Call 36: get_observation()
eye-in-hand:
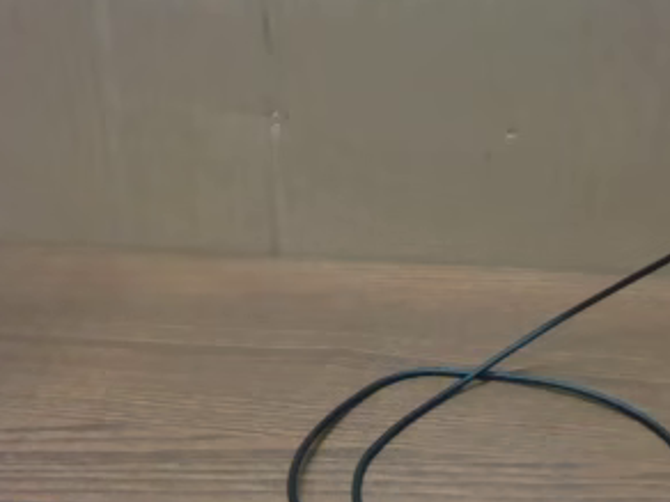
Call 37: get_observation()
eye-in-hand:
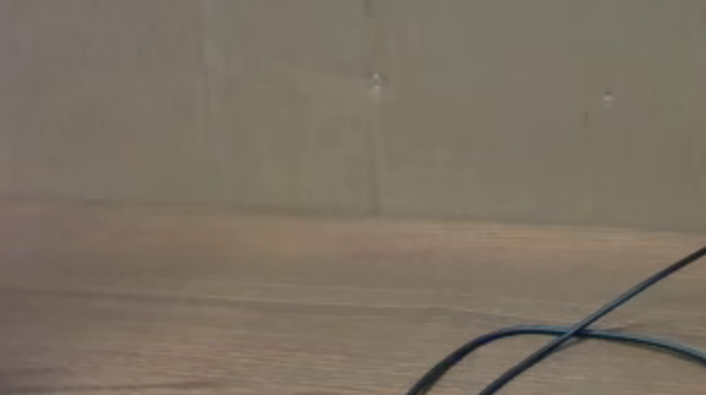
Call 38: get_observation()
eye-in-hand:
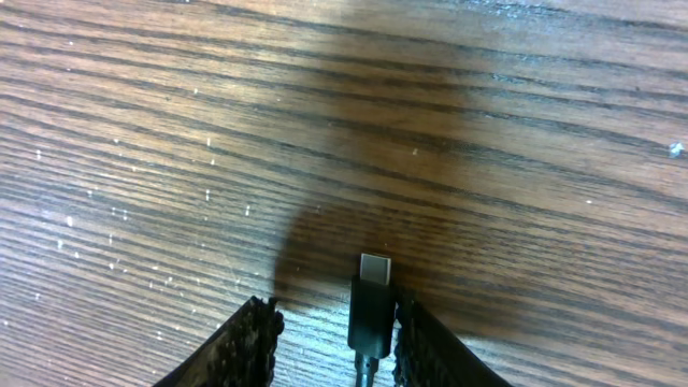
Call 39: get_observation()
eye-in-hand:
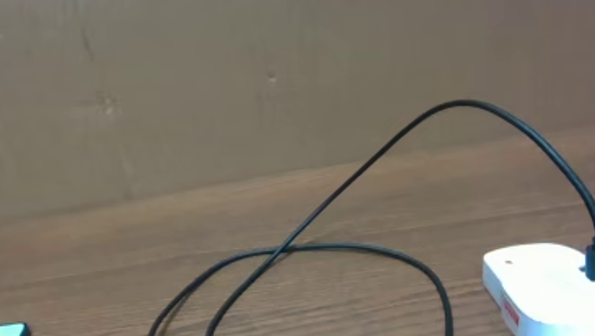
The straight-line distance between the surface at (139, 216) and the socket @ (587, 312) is 44.6 centimetres.
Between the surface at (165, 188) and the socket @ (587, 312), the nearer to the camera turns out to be the socket @ (587, 312).
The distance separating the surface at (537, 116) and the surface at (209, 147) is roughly 37.2 centimetres.
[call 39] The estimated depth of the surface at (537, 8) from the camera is 59.3 centimetres.
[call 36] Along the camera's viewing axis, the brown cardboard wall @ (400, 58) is 58.4 centimetres out.
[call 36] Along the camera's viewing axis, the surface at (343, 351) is 50.3 centimetres out.
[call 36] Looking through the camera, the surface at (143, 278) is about 63.0 centimetres away.
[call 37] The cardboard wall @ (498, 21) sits 57.7 centimetres from the camera.
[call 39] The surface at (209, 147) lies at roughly 62.4 centimetres from the camera.
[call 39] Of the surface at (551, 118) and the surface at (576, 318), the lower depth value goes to the surface at (576, 318).
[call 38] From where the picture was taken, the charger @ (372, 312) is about 9.0 centimetres away.
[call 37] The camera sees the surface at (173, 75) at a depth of 68.1 centimetres.
